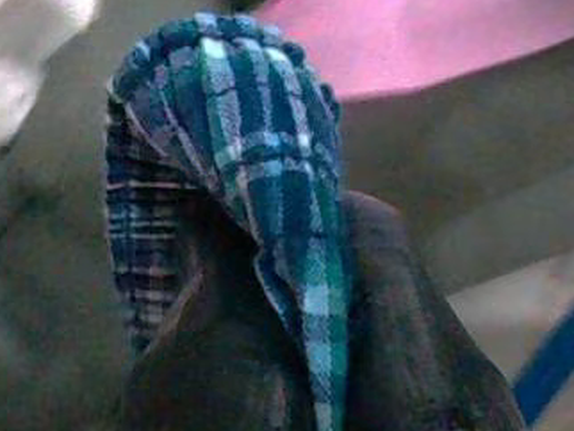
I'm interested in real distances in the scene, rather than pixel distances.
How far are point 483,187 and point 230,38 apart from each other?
809 millimetres

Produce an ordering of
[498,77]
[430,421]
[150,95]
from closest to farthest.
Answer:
[430,421], [150,95], [498,77]

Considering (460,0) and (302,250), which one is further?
(460,0)

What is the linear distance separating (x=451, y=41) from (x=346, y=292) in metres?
0.773

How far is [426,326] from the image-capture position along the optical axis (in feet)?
0.215

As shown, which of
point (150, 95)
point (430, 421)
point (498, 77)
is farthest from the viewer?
point (498, 77)

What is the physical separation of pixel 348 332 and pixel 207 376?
13 millimetres

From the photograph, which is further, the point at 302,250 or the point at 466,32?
the point at 466,32

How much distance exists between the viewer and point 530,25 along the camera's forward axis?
29.82 inches

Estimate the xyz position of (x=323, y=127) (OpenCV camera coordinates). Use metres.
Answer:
(0.004, -0.009, 0.075)

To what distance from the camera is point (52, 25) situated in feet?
3.203

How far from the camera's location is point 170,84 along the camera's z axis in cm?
7.8

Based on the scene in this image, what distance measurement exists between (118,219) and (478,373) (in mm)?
66

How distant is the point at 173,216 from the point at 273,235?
1.58 inches

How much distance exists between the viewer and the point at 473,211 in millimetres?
878

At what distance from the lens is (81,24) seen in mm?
1001

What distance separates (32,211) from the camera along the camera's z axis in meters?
0.898

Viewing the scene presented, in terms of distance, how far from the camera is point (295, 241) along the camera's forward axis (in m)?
0.067

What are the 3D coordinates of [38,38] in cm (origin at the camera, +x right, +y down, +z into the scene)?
(-34.9, -24.8, 97.8)

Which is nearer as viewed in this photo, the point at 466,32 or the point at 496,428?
the point at 496,428

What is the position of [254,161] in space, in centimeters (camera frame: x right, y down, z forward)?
(-0.3, -0.5, 7.0)

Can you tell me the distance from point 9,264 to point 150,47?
944mm

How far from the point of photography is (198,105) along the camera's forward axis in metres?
0.074
